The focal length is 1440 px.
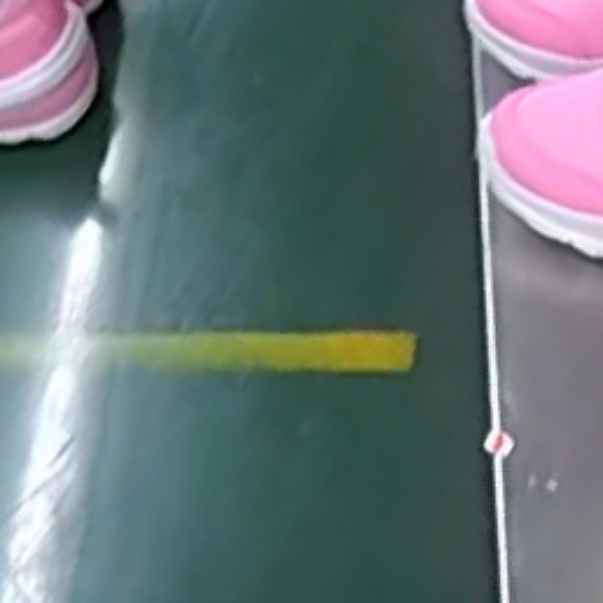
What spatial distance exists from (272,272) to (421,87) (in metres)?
0.140

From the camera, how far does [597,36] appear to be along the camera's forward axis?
651 mm

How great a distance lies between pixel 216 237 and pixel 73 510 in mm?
159

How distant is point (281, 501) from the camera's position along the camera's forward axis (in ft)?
1.941

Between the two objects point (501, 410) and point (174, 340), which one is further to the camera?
point (174, 340)

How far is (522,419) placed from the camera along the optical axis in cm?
57.3

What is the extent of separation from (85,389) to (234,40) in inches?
9.29

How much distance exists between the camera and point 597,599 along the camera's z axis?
0.532 metres

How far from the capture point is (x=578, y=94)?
1.994 ft

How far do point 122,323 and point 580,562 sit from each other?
235mm

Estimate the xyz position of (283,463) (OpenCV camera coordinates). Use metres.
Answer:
(-0.007, 0.067, 0.602)

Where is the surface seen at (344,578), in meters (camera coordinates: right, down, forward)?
(0.017, 0.108, 0.565)

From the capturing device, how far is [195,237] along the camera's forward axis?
69.0cm

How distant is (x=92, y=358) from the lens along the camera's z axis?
0.643m

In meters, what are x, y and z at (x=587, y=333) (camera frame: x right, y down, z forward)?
(0.122, 0.013, 0.614)

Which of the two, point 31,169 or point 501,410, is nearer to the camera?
point 501,410

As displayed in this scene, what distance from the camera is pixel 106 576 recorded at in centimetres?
57.8

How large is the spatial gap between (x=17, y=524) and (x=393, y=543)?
15.5 cm

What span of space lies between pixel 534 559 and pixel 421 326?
0.455 ft

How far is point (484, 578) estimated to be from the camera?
1.812 ft
